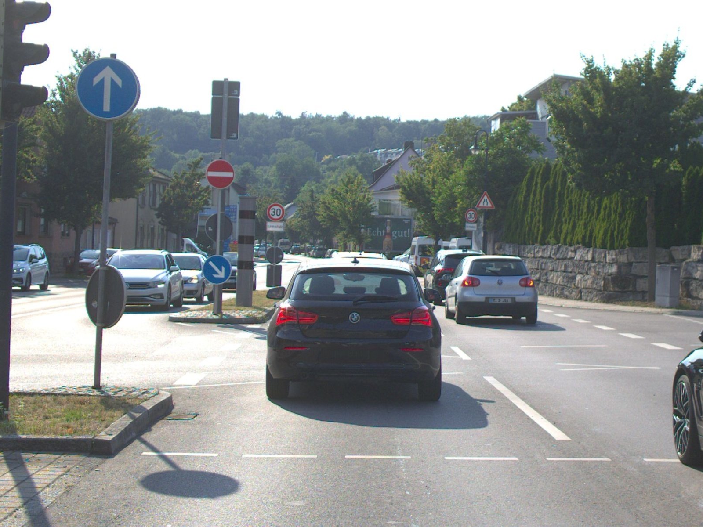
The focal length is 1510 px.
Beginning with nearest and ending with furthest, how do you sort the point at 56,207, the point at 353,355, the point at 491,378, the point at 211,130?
the point at 353,355 → the point at 491,378 → the point at 211,130 → the point at 56,207

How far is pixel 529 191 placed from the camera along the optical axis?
2532 inches

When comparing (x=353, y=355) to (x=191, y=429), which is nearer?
(x=191, y=429)

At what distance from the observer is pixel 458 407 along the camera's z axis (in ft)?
47.3

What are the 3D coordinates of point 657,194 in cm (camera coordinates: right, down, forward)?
(961, -215, 4725)

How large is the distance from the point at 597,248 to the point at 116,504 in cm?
4365

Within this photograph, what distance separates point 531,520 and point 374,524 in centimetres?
91

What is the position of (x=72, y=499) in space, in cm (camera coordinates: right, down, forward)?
(-164, 138, 889)

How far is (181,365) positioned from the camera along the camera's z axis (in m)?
19.2

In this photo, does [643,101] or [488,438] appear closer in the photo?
[488,438]

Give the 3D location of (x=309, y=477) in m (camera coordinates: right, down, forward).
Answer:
(-0.28, 1.42, 10.06)

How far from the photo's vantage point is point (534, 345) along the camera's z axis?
24.6m

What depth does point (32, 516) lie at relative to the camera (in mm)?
8381

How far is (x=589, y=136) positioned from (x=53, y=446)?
3460 centimetres

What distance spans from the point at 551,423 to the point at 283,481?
4.17 metres

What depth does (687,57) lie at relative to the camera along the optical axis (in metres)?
44.4

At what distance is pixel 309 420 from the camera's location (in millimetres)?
13279

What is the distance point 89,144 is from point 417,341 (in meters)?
60.3

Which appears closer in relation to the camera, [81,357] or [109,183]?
[81,357]

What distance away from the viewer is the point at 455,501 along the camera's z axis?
9.05m

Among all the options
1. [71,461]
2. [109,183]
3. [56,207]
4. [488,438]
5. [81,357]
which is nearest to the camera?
[71,461]

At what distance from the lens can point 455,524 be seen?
27.6 ft

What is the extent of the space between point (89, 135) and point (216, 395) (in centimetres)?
5833
